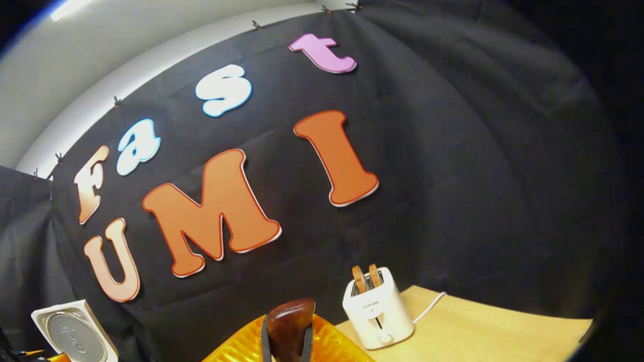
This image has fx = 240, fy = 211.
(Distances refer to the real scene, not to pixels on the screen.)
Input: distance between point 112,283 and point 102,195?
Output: 384 millimetres
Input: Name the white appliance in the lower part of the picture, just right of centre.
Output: a toaster
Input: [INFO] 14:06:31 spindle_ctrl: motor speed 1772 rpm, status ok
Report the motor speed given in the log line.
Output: 1772 rpm
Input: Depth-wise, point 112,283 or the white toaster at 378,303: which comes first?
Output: The white toaster at 378,303
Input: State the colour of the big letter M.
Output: The letter M is orange.
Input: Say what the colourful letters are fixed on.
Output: a black curtain
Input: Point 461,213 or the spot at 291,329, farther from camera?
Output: Point 461,213
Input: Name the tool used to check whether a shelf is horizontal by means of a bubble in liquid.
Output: a spirit level
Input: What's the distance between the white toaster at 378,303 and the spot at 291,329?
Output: 365 millimetres
